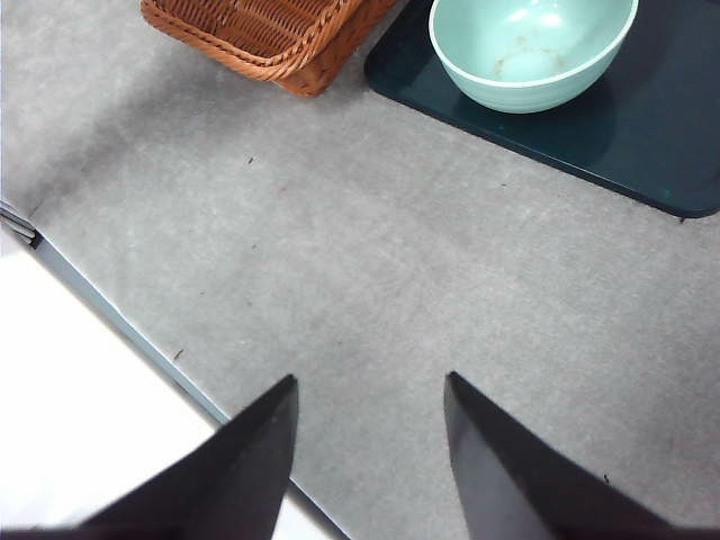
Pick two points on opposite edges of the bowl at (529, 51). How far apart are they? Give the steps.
Real size ~ 10.0 cm
Edge pixels: (437, 57), (614, 57)
Size in pixels = 614 - 437 = 177 px
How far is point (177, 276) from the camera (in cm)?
38.0
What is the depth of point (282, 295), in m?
0.35
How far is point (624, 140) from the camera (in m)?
0.32
